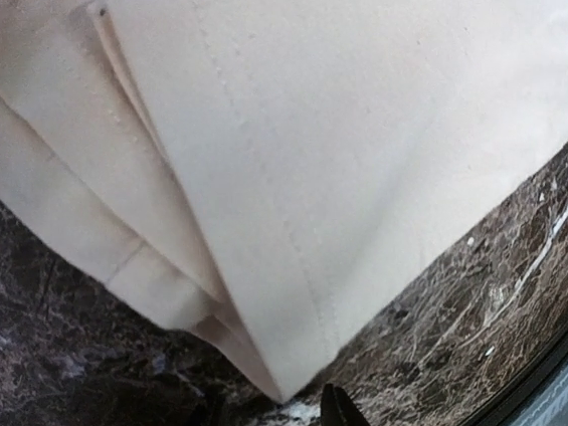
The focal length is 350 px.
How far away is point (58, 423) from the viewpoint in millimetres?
78

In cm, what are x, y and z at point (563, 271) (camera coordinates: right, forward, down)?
(14.6, 13.7, 2.9)

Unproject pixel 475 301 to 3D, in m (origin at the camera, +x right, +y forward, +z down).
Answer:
(0.073, 0.115, 0.033)

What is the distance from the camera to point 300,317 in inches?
2.45

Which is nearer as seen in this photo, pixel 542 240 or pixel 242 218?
pixel 242 218

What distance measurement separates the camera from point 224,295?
2.15 inches

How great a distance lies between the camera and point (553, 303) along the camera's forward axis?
0.14 meters

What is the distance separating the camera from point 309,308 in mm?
63

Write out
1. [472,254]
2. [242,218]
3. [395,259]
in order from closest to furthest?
1. [242,218]
2. [395,259]
3. [472,254]

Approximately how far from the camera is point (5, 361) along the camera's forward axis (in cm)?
6.9

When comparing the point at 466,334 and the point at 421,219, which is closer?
the point at 421,219

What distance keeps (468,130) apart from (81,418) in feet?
0.44

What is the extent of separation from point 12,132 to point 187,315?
0.139 feet

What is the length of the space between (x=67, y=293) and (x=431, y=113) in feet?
0.31

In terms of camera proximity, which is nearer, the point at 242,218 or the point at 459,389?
the point at 242,218

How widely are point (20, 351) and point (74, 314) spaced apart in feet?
0.08

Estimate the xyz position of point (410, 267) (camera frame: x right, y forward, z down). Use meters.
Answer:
(0.031, 0.079, 0.013)

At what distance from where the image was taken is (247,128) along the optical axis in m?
0.05

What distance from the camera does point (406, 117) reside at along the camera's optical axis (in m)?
0.06

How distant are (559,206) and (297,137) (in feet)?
0.46

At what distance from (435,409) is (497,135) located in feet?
0.39

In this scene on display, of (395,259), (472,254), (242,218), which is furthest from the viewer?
(472,254)

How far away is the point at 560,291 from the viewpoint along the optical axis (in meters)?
0.14
